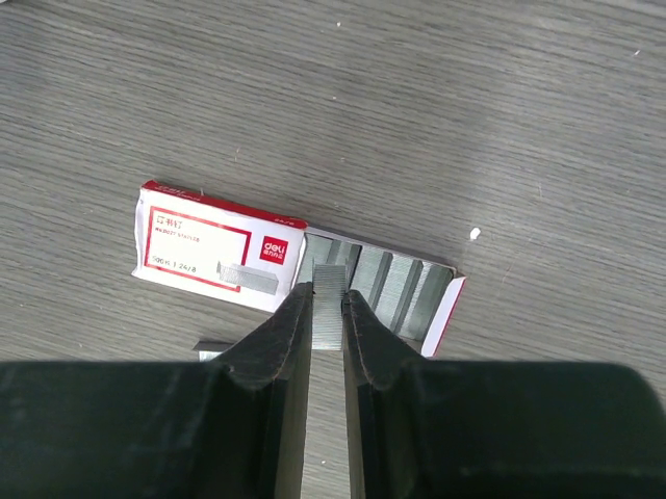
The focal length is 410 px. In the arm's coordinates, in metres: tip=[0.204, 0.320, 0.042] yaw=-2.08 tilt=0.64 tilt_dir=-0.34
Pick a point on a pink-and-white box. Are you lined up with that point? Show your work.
Pink-and-white box: at (208, 250)
Spot straight below the gripper: (326, 298)
Error right in the picture ≈ -0.051 m
Error up in the picture ≈ 0.013 m
Picture right, in the arm's axes = (cos(yaw), sin(yaw)) = (cos(-2.08), sin(-2.08)) = (-0.487, -0.873)
Picture up, in the arm's axes = (-sin(yaw), cos(yaw)) = (0.873, -0.487)
Move = error right × picture right + error up × picture up = -0.051 × (-0.487, -0.873) + 0.013 × (0.873, -0.487) = (0.036, 0.038) m
Goal = tip + move = (0.204, 0.320) + (0.036, 0.038) = (0.240, 0.358) m
Length of the move = √(0.036² + 0.038²) = 0.052 m
Lined up (within 0.02 m)? 0.052 ≥ 0.02, so no
